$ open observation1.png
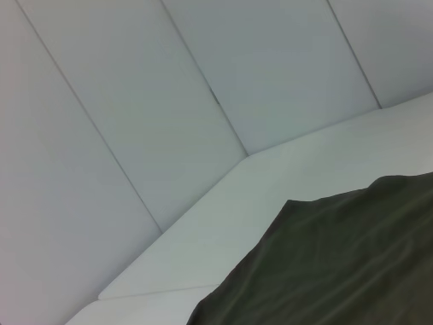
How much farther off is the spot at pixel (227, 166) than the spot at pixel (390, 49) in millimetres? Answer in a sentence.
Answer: Seen from the camera, the spot at pixel (227, 166) lies further off than the spot at pixel (390, 49) by about 318mm.
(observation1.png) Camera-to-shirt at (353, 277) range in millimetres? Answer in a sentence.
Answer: Looking through the camera, the shirt at (353, 277) is about 558mm away.
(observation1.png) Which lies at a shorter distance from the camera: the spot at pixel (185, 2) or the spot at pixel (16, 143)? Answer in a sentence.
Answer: Checking the spot at pixel (185, 2) against the spot at pixel (16, 143), the one with less depth is the spot at pixel (16, 143).
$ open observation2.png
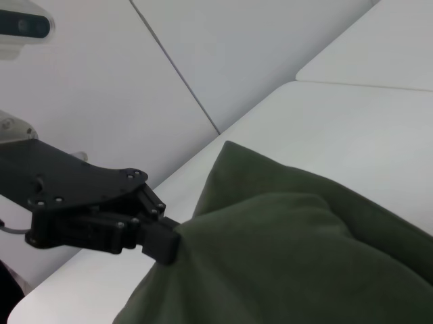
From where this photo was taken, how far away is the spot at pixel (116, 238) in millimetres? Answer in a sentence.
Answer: The spot at pixel (116, 238) has a depth from the camera of 260mm.
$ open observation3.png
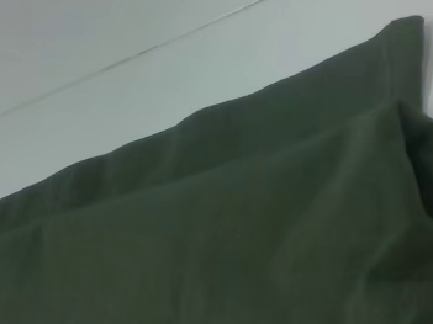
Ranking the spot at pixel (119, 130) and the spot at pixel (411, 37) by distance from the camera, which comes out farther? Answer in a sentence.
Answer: From the camera's viewpoint, the farther of the spot at pixel (119, 130) and the spot at pixel (411, 37) is the spot at pixel (119, 130).
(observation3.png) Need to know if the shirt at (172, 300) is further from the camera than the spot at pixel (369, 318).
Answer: yes
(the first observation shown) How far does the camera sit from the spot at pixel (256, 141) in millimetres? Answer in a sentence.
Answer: The spot at pixel (256, 141) has a depth from the camera of 1399mm.
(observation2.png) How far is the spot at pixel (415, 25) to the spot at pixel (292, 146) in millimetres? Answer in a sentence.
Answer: The distance separating the spot at pixel (415, 25) and the spot at pixel (292, 146) is roughly 280mm.
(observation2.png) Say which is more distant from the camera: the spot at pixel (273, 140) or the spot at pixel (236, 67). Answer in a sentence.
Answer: Of the spot at pixel (273, 140) and the spot at pixel (236, 67), the more distant from the viewpoint is the spot at pixel (236, 67).
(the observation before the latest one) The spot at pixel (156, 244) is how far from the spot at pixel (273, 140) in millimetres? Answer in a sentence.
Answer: distance from the spot at pixel (273, 140) to the spot at pixel (156, 244) is roughly 349mm
